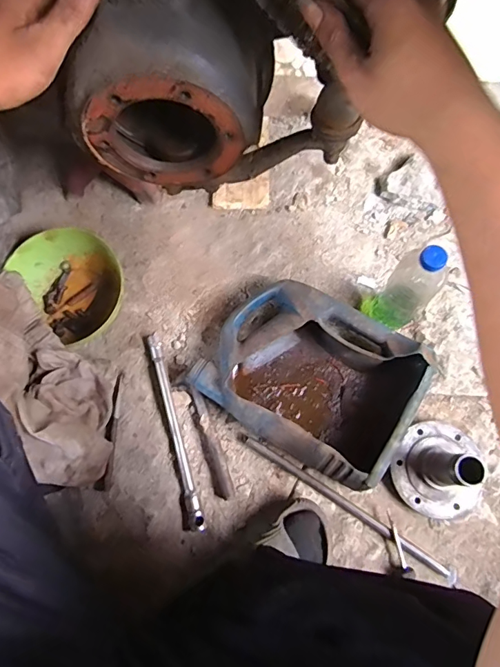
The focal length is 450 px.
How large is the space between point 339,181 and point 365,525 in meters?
0.583

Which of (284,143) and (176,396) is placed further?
(176,396)

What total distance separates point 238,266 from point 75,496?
44.6 cm

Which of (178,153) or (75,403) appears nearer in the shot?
(178,153)

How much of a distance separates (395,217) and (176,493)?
0.597 meters

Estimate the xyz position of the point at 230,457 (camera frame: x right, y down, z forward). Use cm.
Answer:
(-3.0, 19.3, 70.1)

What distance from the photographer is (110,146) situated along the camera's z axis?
16.60 inches

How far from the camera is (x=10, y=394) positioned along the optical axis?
0.603m

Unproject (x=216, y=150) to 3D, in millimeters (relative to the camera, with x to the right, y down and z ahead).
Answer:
(-32, -178, 433)

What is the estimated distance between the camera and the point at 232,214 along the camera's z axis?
0.810m

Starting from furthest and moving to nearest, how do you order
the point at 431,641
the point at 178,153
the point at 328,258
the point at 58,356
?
the point at 328,258 → the point at 58,356 → the point at 178,153 → the point at 431,641

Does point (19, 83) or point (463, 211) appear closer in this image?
point (463, 211)

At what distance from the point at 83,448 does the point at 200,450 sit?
0.588ft

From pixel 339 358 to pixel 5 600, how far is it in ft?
1.763

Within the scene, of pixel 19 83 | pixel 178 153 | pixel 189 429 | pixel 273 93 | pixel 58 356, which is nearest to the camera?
pixel 19 83

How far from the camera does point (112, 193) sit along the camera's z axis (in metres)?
0.832

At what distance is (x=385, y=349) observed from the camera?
69.1 centimetres

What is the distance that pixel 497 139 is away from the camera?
0.249 m

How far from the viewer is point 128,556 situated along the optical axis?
0.650m

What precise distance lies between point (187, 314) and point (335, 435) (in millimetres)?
319

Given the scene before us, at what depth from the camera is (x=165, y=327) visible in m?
0.770

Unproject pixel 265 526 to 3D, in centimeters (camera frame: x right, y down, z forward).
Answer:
(2.1, 26.6, 62.0)

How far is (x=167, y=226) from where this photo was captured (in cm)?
81.4
